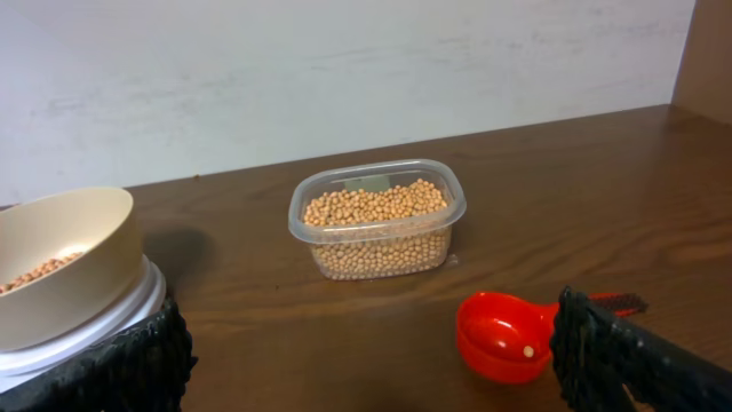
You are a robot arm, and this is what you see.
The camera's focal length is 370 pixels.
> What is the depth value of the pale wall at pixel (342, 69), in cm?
Approximately 55 cm.
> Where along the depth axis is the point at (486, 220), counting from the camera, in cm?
It's roughly 41 cm from the lens.
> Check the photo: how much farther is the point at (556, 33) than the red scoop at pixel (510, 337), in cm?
Approximately 28 cm.
